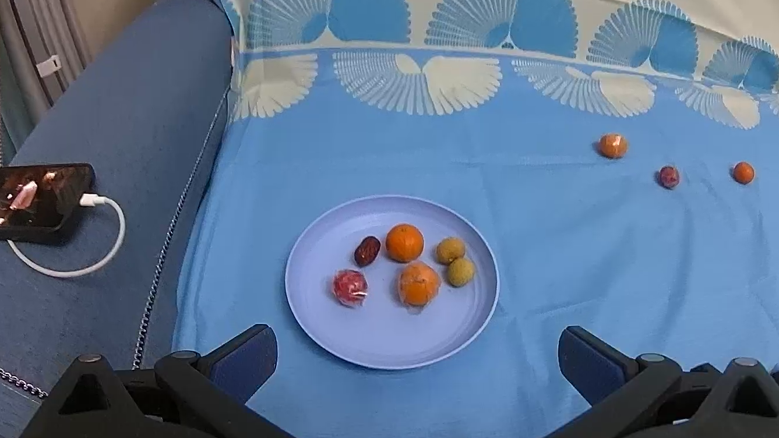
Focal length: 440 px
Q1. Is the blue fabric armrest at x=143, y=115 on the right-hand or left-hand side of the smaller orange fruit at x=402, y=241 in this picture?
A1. left

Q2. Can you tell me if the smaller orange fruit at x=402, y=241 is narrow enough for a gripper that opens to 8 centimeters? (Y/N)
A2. Y

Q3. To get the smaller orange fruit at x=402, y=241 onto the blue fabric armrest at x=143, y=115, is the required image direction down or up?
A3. up

